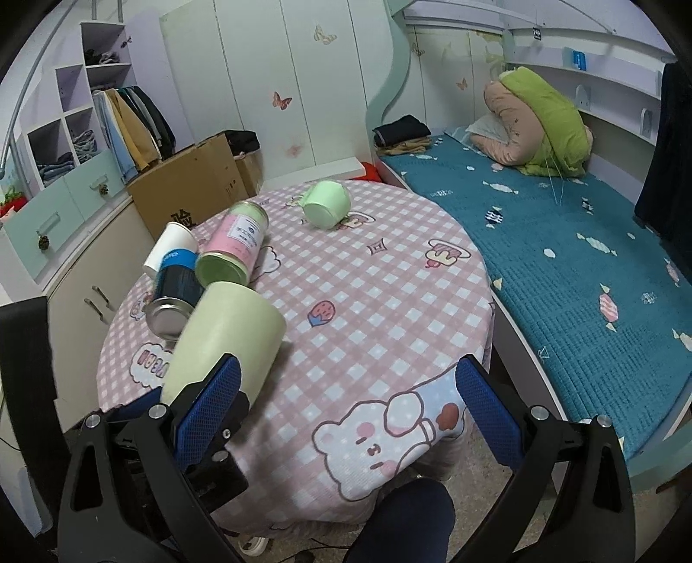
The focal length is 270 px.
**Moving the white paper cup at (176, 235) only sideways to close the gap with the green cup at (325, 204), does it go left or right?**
right

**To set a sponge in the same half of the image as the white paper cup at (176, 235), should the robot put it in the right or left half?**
left

